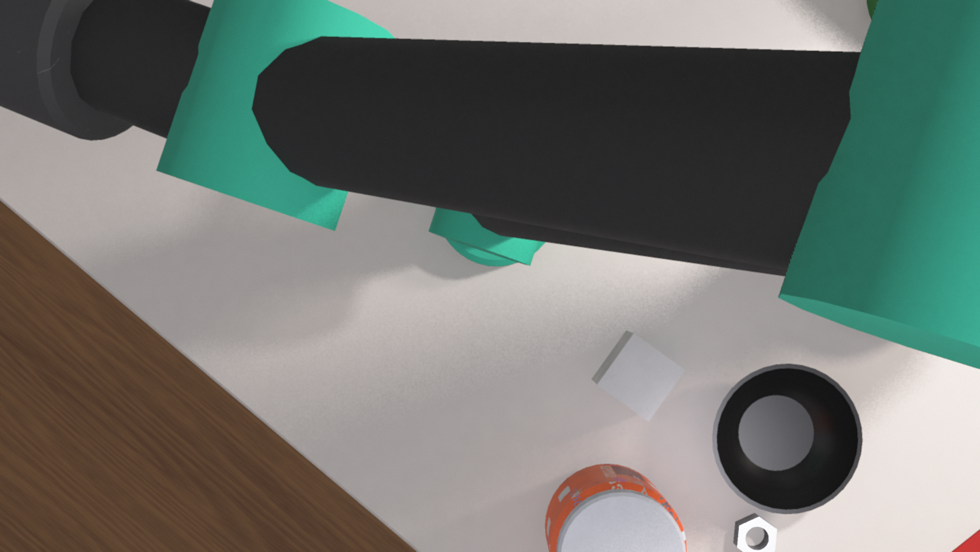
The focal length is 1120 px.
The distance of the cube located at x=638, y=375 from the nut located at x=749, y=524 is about 134 millimetres.
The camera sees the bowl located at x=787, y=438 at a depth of 777 millimetres.
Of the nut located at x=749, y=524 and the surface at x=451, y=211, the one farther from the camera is the nut located at x=749, y=524.
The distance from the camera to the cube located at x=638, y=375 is 740 millimetres.
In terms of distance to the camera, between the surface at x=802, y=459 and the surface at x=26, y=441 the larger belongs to the surface at x=26, y=441.
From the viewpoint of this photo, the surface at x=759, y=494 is 760 millimetres away.
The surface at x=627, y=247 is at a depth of 395 millimetres.
